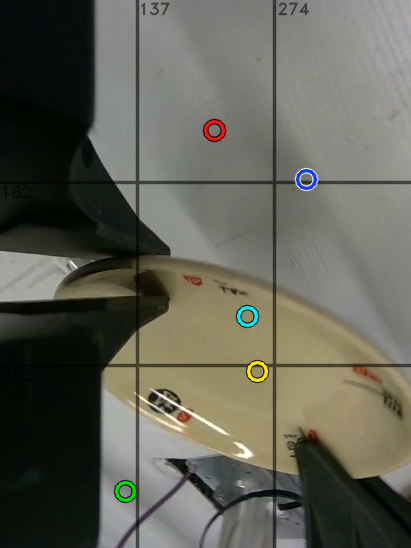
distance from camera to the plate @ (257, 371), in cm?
17.4 cm

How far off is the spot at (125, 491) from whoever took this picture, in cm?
57.5 cm

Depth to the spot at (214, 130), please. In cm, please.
23.8 cm

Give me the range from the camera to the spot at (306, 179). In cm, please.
24.1 cm

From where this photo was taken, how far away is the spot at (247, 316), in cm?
14.7 cm

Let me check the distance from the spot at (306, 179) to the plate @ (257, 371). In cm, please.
12.7 cm

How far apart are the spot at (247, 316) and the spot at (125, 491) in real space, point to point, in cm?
54.9 cm

